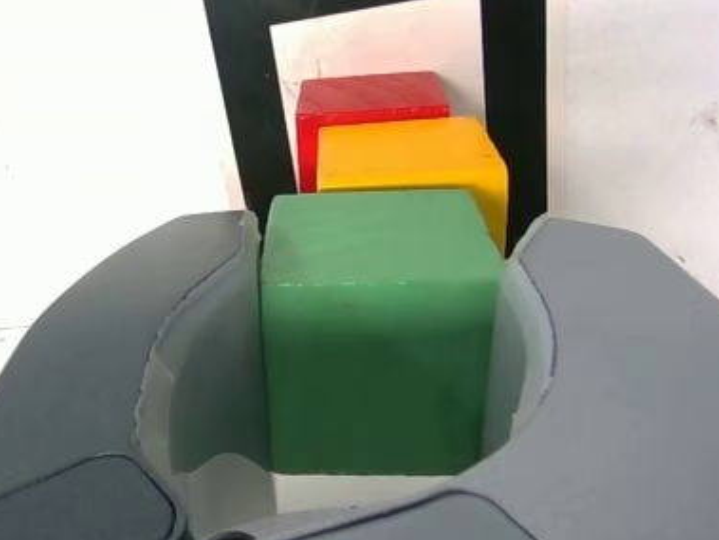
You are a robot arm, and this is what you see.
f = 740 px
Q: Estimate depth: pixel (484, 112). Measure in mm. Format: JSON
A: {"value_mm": 236}
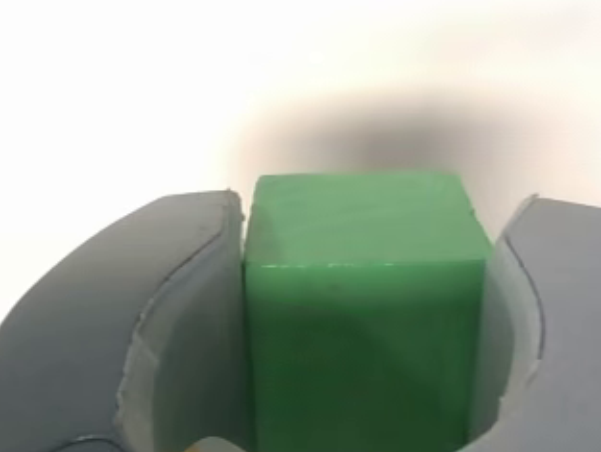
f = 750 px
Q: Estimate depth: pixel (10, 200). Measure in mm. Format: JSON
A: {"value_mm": 314}
